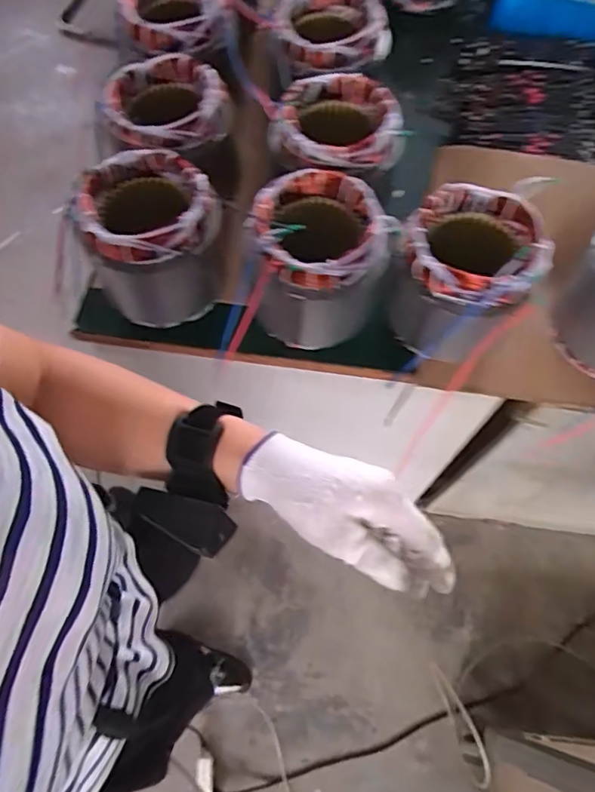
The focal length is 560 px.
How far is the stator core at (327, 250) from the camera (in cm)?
63.0
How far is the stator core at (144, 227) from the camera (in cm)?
65.1
